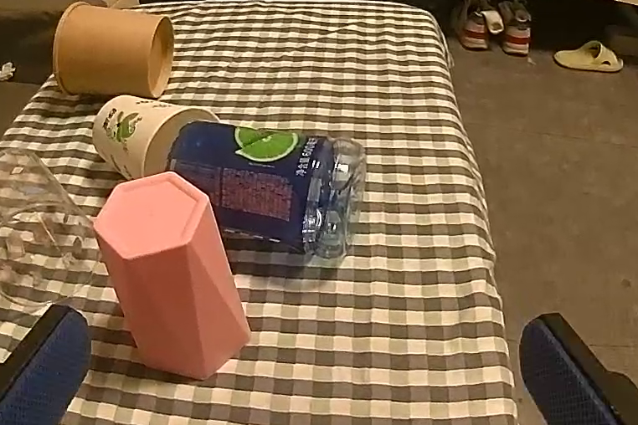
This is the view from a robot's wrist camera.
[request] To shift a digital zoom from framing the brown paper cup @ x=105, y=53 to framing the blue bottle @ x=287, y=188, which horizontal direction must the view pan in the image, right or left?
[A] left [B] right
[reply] B
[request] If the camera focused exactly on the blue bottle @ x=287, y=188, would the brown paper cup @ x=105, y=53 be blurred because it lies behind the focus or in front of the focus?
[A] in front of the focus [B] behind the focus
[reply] B
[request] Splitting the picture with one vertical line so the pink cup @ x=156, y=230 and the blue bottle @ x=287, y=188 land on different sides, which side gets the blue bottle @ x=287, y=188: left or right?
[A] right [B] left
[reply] A
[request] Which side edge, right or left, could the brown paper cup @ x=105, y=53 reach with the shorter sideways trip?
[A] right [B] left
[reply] B
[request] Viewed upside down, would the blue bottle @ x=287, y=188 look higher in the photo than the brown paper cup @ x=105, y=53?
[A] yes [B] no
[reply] A
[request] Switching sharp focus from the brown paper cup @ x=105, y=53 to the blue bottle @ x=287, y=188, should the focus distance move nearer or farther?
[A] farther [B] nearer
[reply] B
